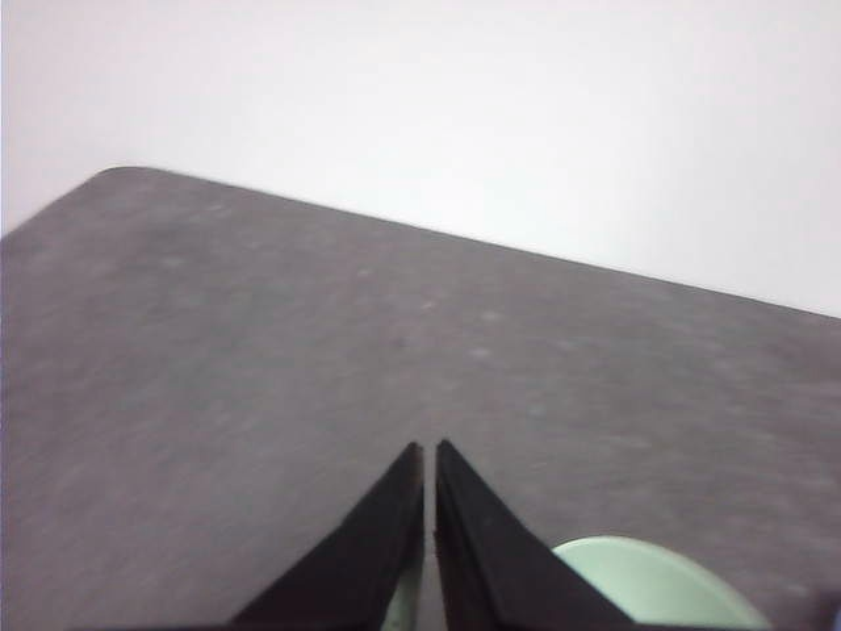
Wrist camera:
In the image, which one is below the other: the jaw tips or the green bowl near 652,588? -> In the image, the green bowl near 652,588 is below the jaw tips.
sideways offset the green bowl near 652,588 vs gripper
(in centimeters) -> Probably 11.3 cm to the right.
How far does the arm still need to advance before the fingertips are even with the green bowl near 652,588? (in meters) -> Looks like 0.135 m.
